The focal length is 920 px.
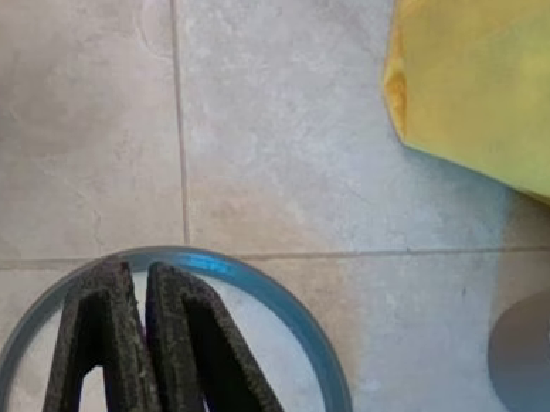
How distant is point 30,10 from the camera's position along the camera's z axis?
697mm

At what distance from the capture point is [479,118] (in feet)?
2.131

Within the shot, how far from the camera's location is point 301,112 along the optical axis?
715 mm

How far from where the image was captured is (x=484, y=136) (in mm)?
651

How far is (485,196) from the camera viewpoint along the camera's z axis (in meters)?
0.726

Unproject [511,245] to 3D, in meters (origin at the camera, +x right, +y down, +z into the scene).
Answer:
(0.168, 0.032, 0.719)

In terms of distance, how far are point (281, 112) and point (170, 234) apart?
0.127 meters

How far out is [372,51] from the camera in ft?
2.427

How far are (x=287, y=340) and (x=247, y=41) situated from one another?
0.232 m

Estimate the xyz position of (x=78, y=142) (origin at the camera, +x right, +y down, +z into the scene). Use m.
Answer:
(-0.149, -0.049, 0.675)

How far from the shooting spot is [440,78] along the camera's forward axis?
66.7 centimetres

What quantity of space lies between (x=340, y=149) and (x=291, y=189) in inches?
1.94

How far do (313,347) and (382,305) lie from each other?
0.210 ft

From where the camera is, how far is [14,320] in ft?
2.065

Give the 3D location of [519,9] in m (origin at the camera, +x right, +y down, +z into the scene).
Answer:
(0.142, -0.117, 0.613)

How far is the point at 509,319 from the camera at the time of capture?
2.226 feet
